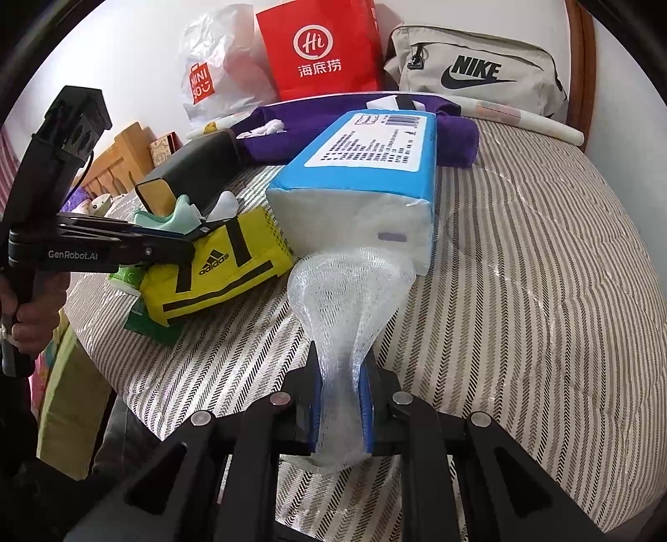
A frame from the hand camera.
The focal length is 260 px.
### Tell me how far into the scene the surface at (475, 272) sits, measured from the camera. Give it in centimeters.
14.4

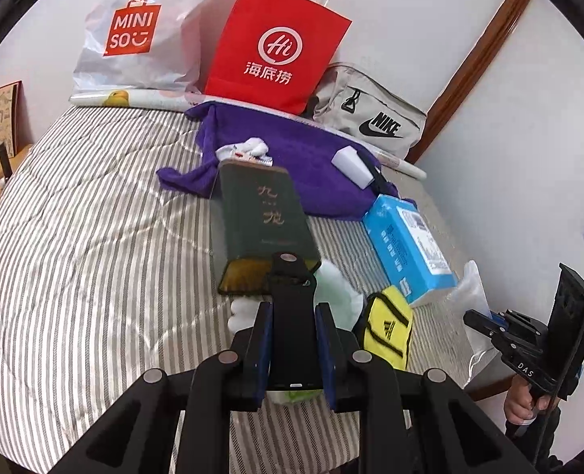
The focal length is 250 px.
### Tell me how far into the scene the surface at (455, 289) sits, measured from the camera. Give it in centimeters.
21.8

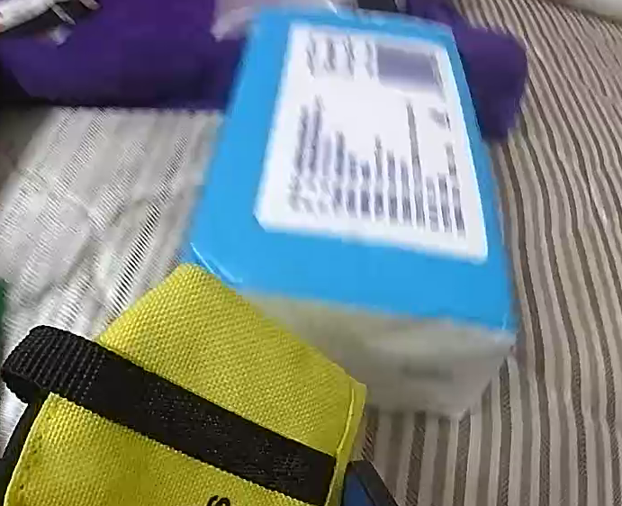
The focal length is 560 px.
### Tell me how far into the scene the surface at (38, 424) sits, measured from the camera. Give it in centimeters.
7.8

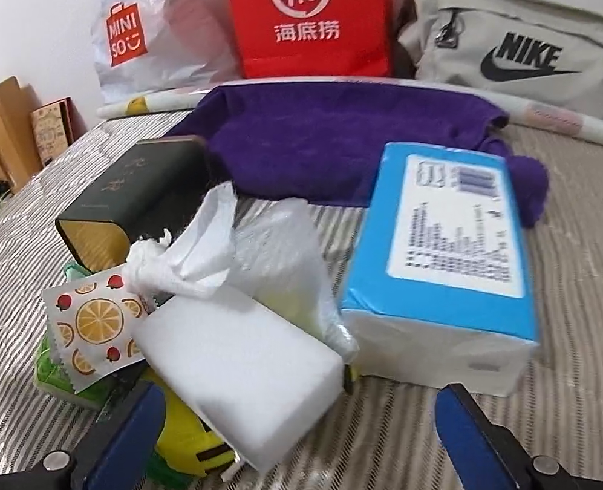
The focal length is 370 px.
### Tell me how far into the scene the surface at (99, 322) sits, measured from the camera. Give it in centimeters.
17.2

